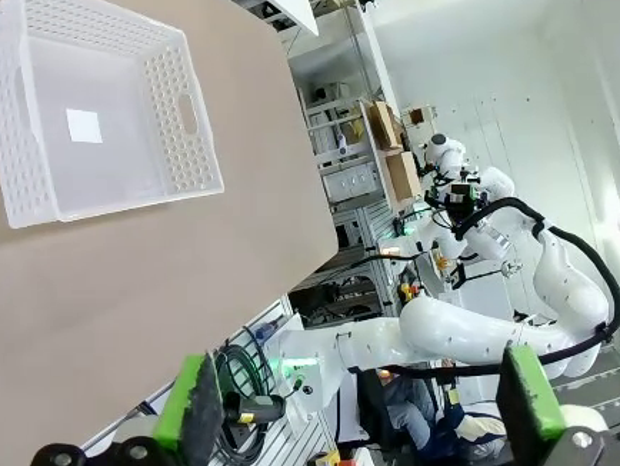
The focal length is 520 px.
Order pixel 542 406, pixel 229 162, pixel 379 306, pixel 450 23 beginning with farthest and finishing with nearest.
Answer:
pixel 450 23 > pixel 379 306 > pixel 229 162 > pixel 542 406

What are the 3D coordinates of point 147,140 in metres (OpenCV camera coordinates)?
(-0.249, -0.138, 0.759)

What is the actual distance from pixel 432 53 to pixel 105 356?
4.340 metres

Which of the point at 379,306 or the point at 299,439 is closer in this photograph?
the point at 299,439

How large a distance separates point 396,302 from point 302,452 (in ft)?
4.793

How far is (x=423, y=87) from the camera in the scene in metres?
4.333

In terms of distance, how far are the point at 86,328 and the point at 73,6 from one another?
1.178 feet

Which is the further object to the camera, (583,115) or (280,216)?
(583,115)

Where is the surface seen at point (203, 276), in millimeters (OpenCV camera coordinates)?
(-172, 71, 823)

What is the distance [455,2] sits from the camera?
3.597m

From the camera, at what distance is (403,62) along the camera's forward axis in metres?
4.372

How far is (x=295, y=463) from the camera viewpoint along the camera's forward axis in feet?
4.124

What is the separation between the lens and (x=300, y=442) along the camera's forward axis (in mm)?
1338

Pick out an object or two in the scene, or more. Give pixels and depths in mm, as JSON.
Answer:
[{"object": "basket", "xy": [92, 123], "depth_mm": 618}]

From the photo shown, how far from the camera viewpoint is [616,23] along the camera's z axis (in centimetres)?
288.7

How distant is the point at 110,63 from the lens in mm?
695

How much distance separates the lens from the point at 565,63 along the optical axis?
3.922 meters

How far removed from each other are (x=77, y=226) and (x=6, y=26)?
0.232 metres
